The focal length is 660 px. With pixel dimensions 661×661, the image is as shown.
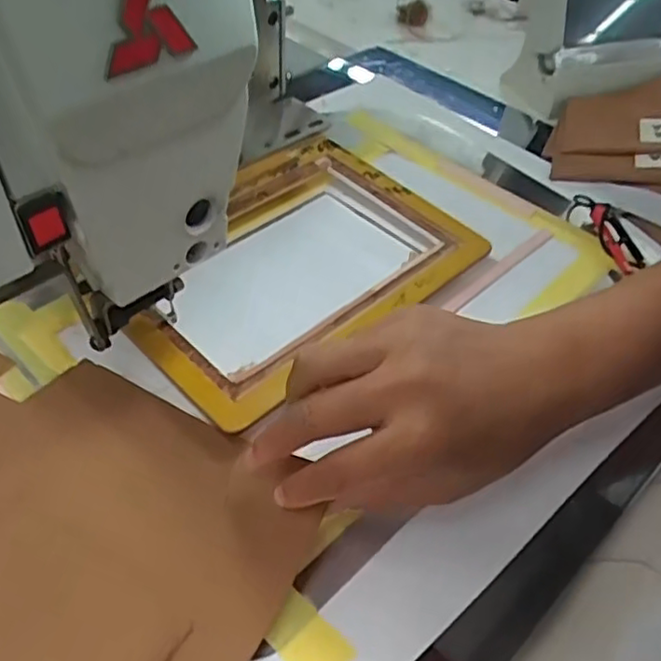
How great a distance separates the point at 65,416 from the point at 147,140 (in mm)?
166

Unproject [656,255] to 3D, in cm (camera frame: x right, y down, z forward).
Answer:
(23.3, -5.3, 47.1)

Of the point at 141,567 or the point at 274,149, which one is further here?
the point at 274,149

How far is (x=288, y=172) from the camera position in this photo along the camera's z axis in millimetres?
489

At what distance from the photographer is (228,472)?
336 mm

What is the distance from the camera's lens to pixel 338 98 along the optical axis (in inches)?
24.33

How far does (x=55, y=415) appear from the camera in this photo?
35.3 cm

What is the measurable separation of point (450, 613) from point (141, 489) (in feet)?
0.52

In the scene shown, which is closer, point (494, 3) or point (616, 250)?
point (616, 250)

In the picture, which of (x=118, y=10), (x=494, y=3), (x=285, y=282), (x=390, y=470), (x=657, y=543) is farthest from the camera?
(x=494, y=3)

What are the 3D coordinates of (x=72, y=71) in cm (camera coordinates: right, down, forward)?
(-8.7, -8.7, 22.3)

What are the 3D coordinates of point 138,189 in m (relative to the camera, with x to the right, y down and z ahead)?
(-0.081, -0.059, 0.280)

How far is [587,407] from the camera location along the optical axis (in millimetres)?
306

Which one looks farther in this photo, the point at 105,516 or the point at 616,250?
the point at 616,250

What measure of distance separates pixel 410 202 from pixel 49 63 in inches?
11.80

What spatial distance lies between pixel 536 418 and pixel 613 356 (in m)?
0.05

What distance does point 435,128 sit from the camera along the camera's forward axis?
0.61 meters

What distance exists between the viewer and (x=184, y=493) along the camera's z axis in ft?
1.06

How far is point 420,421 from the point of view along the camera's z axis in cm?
26.2

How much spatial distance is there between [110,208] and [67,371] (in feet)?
0.47

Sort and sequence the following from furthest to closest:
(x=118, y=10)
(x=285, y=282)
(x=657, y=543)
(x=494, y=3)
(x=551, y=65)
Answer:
(x=494, y=3) → (x=551, y=65) → (x=285, y=282) → (x=657, y=543) → (x=118, y=10)

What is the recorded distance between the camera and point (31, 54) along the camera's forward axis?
0.705 ft

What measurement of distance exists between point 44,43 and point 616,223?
1.365 ft
